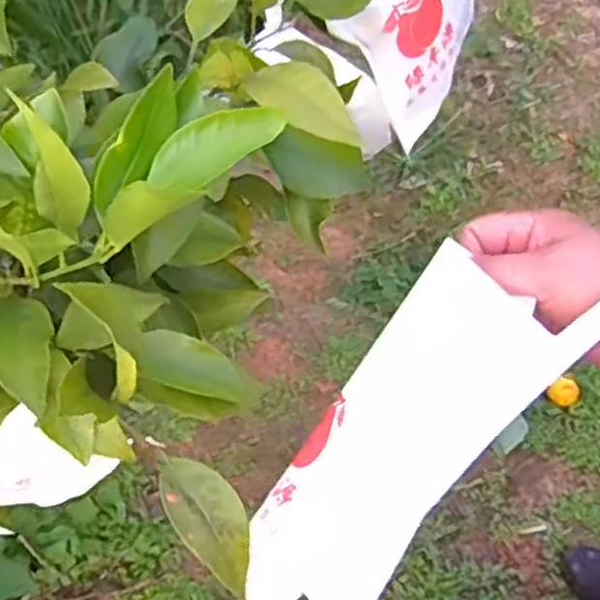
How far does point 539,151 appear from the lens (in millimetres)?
1769

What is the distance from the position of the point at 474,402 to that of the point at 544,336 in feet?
0.150

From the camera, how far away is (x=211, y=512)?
0.317m

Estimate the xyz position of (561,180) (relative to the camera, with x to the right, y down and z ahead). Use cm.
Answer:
(56.9, -25.9, 169.5)

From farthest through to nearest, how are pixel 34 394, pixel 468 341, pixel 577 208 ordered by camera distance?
1. pixel 577 208
2. pixel 468 341
3. pixel 34 394

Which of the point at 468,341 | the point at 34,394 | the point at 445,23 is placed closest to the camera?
the point at 34,394

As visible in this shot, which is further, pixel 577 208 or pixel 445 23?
pixel 577 208

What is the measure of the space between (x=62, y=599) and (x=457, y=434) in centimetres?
99.4

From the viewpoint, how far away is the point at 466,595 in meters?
1.171

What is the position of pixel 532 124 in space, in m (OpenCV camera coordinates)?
(0.548, -0.413, 1.843)

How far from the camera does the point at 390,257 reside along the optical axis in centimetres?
159.7

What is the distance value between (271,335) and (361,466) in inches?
44.85

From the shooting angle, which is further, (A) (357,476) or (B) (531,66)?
(B) (531,66)

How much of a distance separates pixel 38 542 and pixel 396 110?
36.02 inches

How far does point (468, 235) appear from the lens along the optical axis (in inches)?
15.91

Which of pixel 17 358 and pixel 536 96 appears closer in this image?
pixel 17 358

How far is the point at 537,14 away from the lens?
80.90 inches

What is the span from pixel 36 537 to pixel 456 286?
98.2 centimetres

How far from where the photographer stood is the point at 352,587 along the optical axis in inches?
15.78

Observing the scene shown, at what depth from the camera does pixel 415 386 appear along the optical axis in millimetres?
383

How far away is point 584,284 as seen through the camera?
35.5cm

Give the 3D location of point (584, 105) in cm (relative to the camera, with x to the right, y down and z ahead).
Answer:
(67.8, -46.4, 186.6)

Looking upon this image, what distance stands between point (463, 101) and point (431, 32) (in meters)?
1.468
